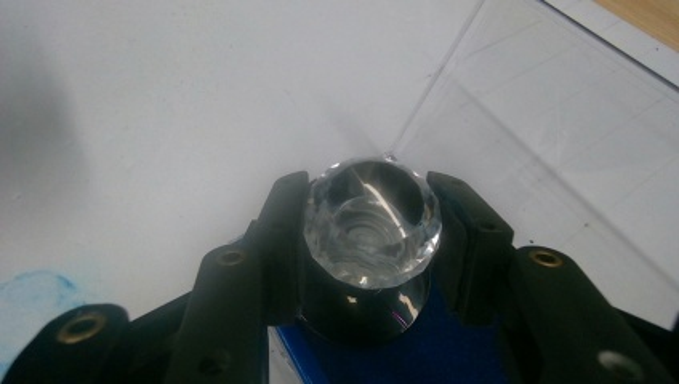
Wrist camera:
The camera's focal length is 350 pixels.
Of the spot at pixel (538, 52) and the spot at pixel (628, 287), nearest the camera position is the spot at pixel (628, 287).
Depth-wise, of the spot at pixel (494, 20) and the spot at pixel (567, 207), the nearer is the spot at pixel (567, 207).
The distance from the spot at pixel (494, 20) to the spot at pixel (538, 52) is 0.041 m.
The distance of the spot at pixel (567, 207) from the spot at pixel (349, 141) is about 0.116 m.
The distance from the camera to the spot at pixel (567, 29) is 0.243 m.
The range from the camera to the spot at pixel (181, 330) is 0.054 m.
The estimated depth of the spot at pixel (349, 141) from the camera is 0.193 m.
